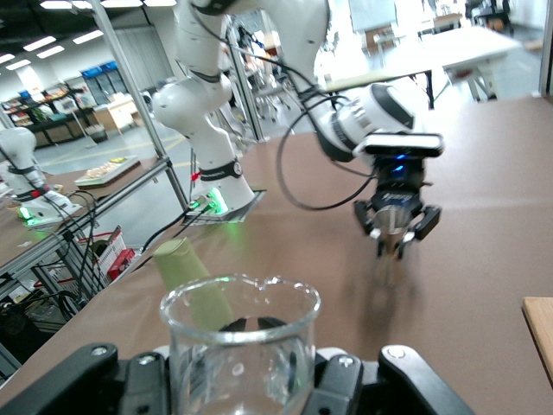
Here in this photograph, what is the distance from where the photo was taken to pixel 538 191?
0.724 meters

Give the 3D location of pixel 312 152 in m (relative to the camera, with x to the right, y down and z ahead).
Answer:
(0.131, -0.219, 1.303)

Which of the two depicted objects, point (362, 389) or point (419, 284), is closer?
point (362, 389)

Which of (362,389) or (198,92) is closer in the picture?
(362,389)

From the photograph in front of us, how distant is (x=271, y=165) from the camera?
4.244 feet

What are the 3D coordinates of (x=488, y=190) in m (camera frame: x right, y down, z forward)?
(0.491, -0.043, 0.777)

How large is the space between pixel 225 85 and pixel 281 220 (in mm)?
395

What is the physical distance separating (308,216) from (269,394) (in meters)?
0.796

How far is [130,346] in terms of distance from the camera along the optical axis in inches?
25.07

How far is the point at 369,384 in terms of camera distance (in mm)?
101

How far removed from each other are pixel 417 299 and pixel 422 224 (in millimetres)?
144

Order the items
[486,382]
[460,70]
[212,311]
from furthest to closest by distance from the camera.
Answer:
1. [460,70]
2. [486,382]
3. [212,311]

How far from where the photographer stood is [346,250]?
72.3cm

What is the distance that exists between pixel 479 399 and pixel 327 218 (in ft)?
1.686

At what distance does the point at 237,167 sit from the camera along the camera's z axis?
39.29 inches

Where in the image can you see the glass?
(240, 347)

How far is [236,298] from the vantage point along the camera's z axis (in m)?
0.148

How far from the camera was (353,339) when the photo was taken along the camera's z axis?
20.63 inches
